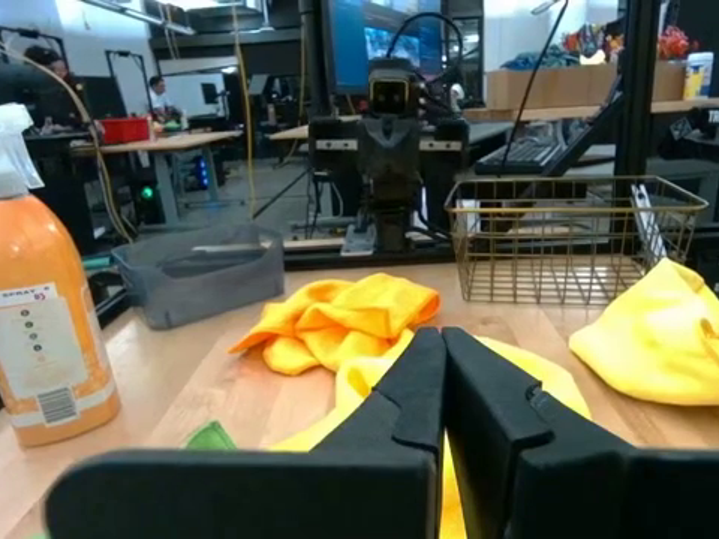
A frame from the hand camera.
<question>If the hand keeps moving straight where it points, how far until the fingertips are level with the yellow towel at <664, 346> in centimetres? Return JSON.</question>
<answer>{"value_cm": 24.0}</answer>
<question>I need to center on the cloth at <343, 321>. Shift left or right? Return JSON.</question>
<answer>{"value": "left"}</answer>
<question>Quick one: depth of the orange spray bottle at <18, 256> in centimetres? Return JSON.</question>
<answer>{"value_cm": 34.7}</answer>
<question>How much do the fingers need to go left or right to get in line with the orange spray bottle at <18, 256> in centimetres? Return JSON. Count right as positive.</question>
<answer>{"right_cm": -28.4}</answer>
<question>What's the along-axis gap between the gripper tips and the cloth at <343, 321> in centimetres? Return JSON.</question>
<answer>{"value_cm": 34.6}</answer>
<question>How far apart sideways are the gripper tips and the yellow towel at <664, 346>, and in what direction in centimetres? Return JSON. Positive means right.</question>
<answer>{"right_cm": 19.8}</answer>
